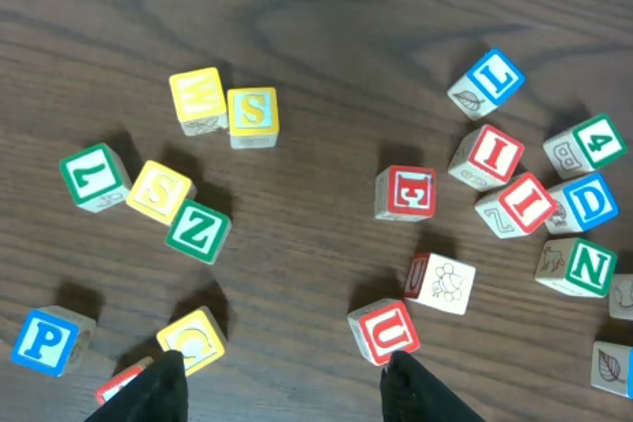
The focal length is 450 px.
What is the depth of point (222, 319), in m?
0.286
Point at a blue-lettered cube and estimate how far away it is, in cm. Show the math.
Location: (56, 330)
Endpoints: (23, 328), (84, 353)
Span in the image = √((84 - 23)² + (353 - 328)²) = 66 px
Physical span ≈ 3.7 cm
Distance from the camera = focal length · physical span / span in the image = 450 · 3.7 / 66 = 25.2 cm
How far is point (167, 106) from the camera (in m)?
0.300
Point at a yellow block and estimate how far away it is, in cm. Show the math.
Location: (191, 336)
Endpoints: (180, 319), (206, 365)
Span in the image = √((206 - 180)² + (365 - 319)²) = 53 px
Physical span ≈ 3.0 cm
Distance from the camera = focal length · physical span / span in the image = 450 · 3.0 / 53 = 25.5 cm
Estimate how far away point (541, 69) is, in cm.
32.4
